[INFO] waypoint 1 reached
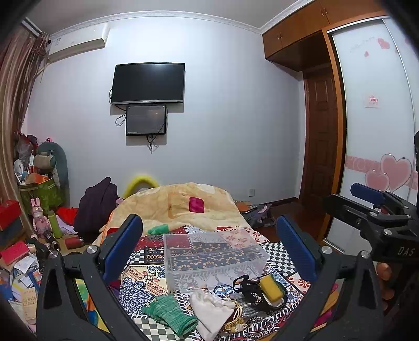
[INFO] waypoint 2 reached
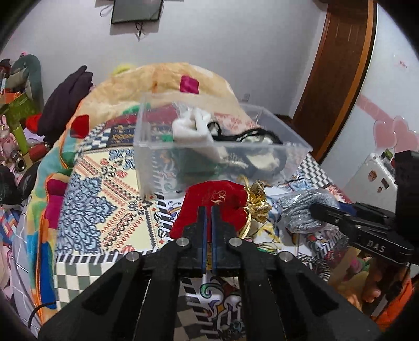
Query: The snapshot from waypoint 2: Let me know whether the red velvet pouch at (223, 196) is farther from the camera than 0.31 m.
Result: No.
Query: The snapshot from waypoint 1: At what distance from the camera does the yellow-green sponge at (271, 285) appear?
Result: 0.25 m.
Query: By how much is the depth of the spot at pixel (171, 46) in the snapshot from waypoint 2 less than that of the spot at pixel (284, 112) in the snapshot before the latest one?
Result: 0.87 m.
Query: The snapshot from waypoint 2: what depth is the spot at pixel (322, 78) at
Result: 1.42 m.
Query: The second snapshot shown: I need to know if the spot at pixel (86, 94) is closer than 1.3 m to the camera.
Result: Yes.
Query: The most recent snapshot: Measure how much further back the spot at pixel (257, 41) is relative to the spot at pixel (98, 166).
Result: 1.01 m.
